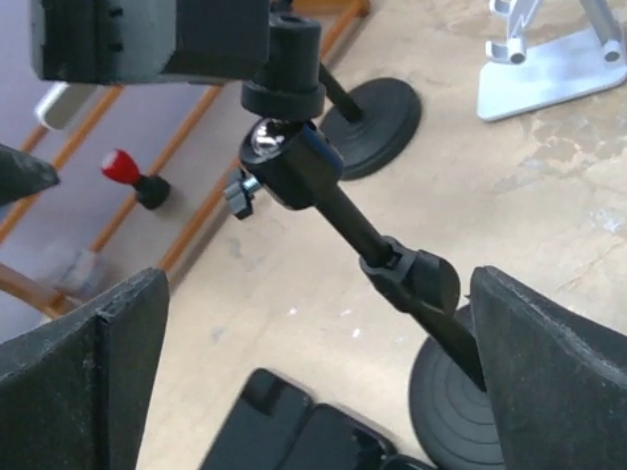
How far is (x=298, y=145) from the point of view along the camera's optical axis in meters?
0.184

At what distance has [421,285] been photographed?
0.726 ft

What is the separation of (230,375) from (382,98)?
27.8 cm

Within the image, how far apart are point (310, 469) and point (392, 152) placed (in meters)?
0.261

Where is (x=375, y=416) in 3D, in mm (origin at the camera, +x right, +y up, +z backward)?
(40, -117, -372)

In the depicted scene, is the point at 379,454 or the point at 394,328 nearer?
the point at 379,454

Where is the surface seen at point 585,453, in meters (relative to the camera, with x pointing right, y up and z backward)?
(0.041, -0.033, -0.085)

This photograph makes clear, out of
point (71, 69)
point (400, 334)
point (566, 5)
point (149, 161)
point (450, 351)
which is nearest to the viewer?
point (71, 69)

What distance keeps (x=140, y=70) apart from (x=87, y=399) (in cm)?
8.0

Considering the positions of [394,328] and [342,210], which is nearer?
[342,210]

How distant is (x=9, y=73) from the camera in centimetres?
67.9

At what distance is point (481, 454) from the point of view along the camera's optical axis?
303 mm

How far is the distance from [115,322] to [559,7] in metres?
0.480

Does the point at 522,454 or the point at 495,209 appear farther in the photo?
the point at 495,209

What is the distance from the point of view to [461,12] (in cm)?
54.8

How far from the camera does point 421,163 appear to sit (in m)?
0.471

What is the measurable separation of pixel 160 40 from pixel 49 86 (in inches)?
26.97

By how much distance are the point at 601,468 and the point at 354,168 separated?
430 mm

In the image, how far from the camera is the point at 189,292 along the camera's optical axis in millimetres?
574

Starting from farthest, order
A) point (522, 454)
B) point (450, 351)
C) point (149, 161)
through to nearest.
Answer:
point (149, 161) > point (450, 351) > point (522, 454)

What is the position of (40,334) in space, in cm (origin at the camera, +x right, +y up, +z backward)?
(-4.7, -1.7, -9.9)

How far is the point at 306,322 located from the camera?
45.3 cm

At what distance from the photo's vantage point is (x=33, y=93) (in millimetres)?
700
